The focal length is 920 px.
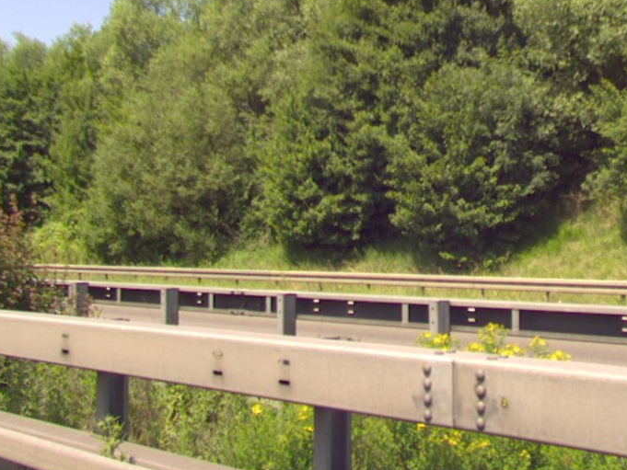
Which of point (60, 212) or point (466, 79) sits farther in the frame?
point (60, 212)

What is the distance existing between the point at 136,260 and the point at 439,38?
18.1 m

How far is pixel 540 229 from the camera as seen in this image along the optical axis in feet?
97.2

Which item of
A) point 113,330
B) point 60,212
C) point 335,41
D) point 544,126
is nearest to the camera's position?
point 113,330

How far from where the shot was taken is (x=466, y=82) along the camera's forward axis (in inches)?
1155

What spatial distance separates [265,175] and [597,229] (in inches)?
523

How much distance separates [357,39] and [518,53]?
19.6 ft

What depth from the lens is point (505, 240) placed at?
94.1 ft

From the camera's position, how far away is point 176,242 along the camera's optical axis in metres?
40.1

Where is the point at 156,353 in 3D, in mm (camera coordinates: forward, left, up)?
(7556, 1242, -923)

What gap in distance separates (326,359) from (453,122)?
21392 millimetres

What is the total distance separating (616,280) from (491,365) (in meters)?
14.7

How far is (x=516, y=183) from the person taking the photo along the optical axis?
28.5m

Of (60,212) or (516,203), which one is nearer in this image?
(516,203)

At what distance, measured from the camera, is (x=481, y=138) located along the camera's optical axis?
28154 millimetres

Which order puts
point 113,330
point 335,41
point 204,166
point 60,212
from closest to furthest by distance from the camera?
point 113,330
point 335,41
point 204,166
point 60,212

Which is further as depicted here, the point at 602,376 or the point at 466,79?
the point at 466,79

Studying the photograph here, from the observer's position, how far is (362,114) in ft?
104

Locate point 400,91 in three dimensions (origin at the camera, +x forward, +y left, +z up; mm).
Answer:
(30726, -2942, 4688)

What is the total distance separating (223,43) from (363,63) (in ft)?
34.6

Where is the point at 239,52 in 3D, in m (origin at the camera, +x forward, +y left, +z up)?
(39.58, 3.08, 7.58)

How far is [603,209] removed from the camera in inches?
1123

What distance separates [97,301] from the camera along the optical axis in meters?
7.97
